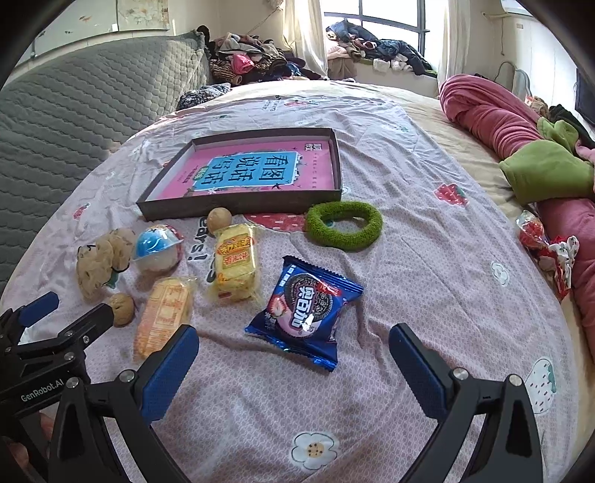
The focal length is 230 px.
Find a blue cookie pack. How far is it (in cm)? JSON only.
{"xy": [298, 321], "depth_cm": 15.5}
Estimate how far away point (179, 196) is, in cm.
32.6
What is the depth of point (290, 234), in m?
0.253
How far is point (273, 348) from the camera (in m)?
0.162
